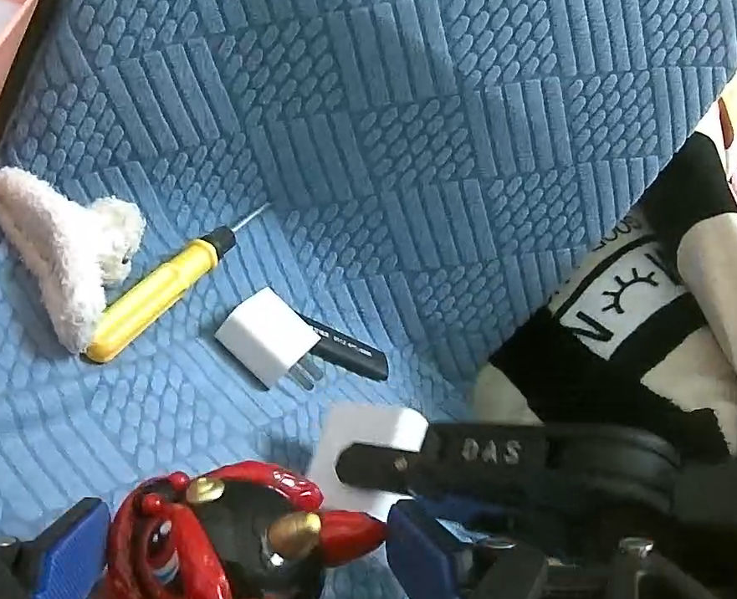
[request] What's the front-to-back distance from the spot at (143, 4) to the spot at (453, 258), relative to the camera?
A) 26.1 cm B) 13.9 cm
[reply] B
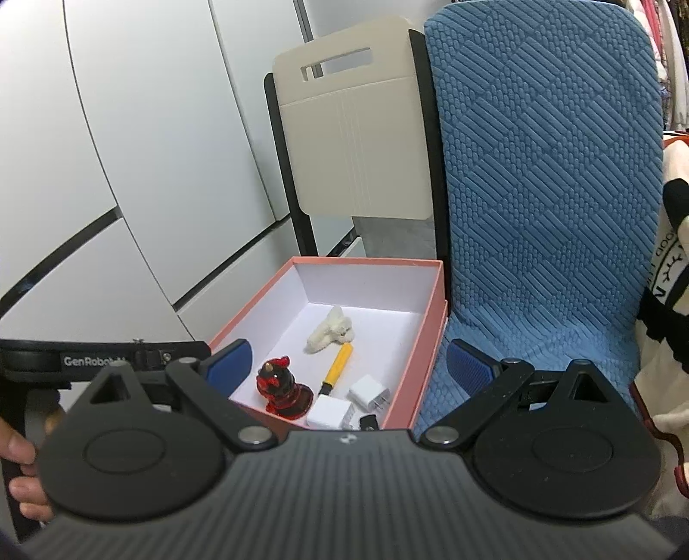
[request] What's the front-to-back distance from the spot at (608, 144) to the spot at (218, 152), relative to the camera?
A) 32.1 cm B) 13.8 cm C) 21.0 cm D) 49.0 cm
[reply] A
